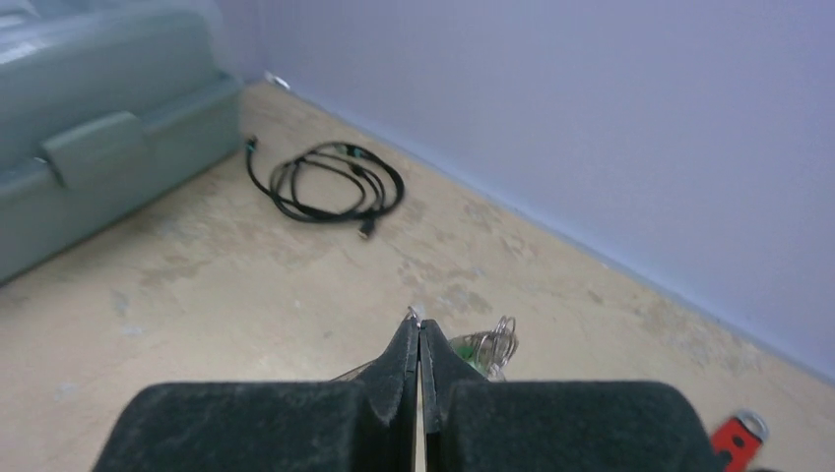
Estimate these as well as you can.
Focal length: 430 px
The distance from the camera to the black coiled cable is 605mm.
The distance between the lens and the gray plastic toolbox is 440mm.
